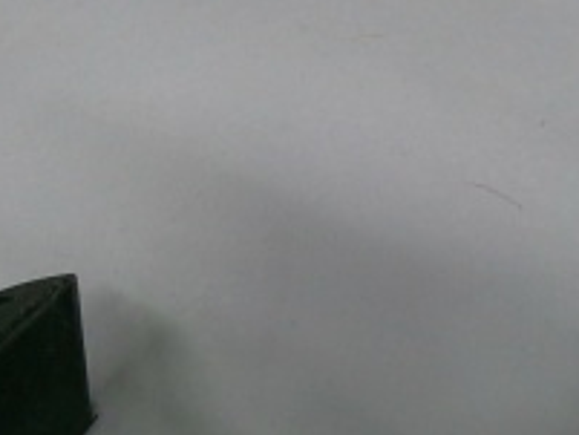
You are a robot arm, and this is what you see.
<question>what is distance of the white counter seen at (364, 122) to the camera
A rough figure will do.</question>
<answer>13 cm</answer>
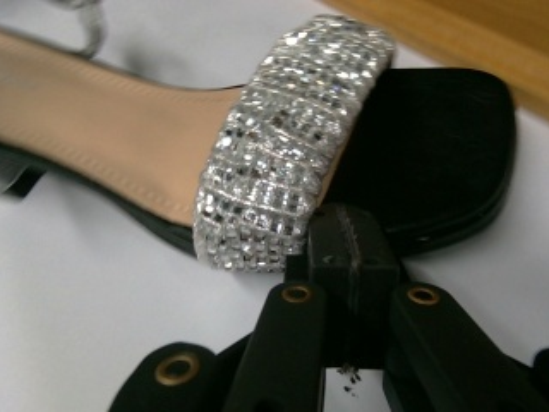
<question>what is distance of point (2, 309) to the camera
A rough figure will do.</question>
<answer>15 cm</answer>
